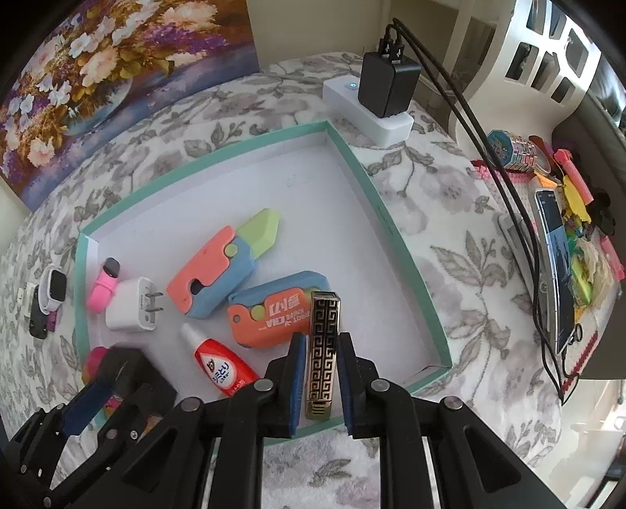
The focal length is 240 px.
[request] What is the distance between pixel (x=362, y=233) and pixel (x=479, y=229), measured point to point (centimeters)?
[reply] Straight line: 12.6 centimeters.
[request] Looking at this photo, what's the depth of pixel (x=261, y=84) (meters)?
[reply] The camera is 0.264 meters from pixel (x=261, y=84).
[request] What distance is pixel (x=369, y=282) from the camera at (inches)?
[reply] Pixel (x=369, y=282) sits about 7.0 inches away.
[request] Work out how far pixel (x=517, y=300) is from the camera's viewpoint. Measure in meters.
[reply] 0.175 meters from the camera.
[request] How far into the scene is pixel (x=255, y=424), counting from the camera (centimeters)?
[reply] The camera is 5.9 centimeters from pixel (x=255, y=424).
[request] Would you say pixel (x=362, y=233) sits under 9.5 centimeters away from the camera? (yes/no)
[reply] no
